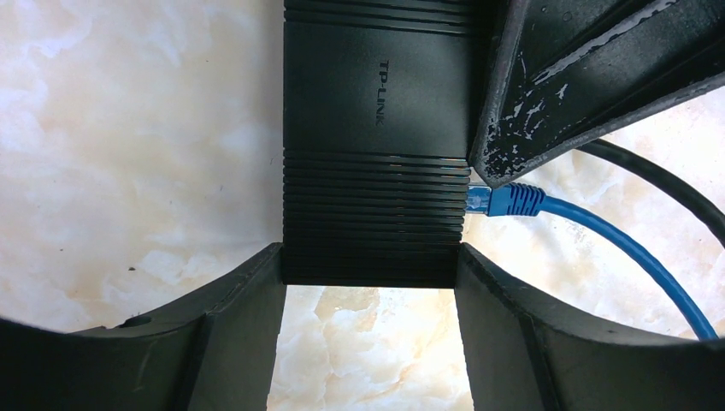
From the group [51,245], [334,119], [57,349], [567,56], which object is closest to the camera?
[57,349]

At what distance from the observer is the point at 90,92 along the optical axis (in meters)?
0.13

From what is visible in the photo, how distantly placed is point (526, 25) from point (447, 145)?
0.04m

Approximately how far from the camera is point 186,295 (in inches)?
3.62

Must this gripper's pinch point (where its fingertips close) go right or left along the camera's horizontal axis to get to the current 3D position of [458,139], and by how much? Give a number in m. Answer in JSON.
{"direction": "right", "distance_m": 0.030}

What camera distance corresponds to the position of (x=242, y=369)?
95mm

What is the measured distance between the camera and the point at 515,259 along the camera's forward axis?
0.18 m

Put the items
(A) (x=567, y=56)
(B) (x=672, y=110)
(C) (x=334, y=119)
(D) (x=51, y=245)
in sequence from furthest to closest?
(B) (x=672, y=110) > (D) (x=51, y=245) > (C) (x=334, y=119) > (A) (x=567, y=56)

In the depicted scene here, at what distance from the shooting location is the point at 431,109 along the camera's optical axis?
4.77 inches

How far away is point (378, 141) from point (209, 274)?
0.312 feet

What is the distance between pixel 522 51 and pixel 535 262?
0.12 metres

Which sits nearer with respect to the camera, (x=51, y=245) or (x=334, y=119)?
(x=334, y=119)

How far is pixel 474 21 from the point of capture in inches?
4.52

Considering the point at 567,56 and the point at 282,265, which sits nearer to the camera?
the point at 567,56

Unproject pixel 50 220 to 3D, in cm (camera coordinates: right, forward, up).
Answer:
(-12.4, 14.2, -0.6)

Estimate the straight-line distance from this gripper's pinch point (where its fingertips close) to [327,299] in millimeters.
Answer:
38

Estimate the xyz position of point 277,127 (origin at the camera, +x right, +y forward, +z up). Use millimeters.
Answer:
(-36, 144, 31)

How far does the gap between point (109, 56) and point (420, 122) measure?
11.1 cm

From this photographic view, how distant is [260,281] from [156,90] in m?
0.08

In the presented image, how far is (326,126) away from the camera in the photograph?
121 millimetres

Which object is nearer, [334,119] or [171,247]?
[334,119]

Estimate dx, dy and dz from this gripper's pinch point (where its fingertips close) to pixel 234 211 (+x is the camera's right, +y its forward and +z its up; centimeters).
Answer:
(-5.5, 0.3, 1.7)

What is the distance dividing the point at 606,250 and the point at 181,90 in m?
0.21

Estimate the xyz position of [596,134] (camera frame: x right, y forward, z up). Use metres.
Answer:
(0.065, 0.104, 0.020)

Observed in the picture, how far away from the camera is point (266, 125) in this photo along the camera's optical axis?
14.3cm

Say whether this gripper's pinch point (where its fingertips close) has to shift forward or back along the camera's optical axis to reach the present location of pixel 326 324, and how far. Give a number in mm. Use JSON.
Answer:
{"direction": "forward", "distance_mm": 26}

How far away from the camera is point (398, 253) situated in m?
0.14
